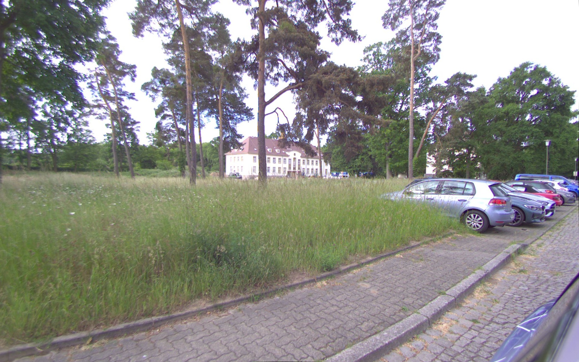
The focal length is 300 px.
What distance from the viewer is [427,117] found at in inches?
2170

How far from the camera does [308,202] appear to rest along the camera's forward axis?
6.09 metres

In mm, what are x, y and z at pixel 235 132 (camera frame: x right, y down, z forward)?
(-8995, -7857, 53867)

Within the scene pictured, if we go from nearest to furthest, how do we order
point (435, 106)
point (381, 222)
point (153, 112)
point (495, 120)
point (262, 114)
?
point (381, 222)
point (262, 114)
point (153, 112)
point (435, 106)
point (495, 120)

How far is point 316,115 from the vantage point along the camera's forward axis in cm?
1542

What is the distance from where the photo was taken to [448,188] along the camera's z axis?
8200 millimetres

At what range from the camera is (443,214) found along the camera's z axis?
716cm

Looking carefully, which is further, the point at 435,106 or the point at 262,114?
the point at 435,106

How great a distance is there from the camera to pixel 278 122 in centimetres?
1578

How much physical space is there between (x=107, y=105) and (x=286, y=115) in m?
40.2

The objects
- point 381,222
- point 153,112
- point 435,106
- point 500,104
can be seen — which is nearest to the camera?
point 381,222

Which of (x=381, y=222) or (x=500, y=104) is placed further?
(x=500, y=104)

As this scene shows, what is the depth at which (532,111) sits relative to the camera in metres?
65.2

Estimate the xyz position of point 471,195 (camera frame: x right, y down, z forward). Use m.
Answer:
(5.28, 0.48, 8.49)

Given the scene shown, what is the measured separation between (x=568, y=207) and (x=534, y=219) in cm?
965

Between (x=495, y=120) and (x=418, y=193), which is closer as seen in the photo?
(x=418, y=193)

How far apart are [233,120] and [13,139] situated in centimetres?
6041

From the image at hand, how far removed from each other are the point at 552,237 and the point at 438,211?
294cm

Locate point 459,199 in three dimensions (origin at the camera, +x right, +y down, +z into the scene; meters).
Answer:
(5.03, 0.60, 8.65)

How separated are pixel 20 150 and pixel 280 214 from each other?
319ft

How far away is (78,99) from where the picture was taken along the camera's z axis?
15.3 meters

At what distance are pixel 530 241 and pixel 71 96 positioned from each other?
1858 centimetres

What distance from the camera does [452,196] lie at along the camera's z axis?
28.8 feet
